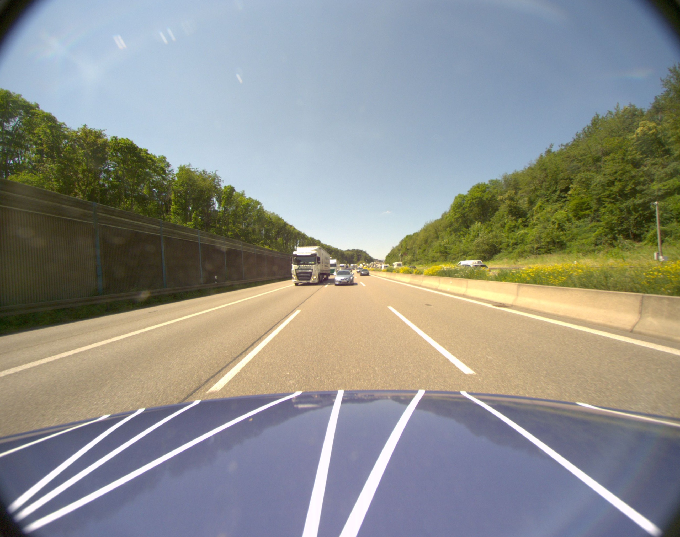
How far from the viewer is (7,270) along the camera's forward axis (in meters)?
8.21

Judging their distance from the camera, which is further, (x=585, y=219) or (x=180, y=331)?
(x=585, y=219)

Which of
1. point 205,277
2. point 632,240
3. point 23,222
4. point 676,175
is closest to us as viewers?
point 23,222

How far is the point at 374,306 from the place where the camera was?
1024 cm

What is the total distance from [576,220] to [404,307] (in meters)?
47.1

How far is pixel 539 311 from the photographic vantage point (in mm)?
7302

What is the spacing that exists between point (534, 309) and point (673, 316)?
3129mm

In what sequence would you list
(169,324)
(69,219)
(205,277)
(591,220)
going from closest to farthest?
(169,324) < (69,219) < (205,277) < (591,220)

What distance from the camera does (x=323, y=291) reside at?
17.5 metres

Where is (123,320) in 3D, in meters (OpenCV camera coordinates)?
(-8.14, 1.84, 8.92)

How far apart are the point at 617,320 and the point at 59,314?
1736 centimetres

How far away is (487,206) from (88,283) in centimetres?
8308

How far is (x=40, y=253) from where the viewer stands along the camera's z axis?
9134mm

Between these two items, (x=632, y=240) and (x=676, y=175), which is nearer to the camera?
(x=676, y=175)

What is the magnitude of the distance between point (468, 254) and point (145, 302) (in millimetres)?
69940

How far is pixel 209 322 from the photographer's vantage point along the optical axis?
26.4ft

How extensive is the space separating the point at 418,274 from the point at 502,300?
14468mm

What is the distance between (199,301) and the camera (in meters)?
13.8

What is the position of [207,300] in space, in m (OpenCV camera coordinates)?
(-8.05, 1.76, 14.40)

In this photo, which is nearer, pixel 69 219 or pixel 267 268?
pixel 69 219

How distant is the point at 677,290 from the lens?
4.73 meters

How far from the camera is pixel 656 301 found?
512 cm

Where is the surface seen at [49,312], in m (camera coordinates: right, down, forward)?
(-9.91, 1.39, 8.09)
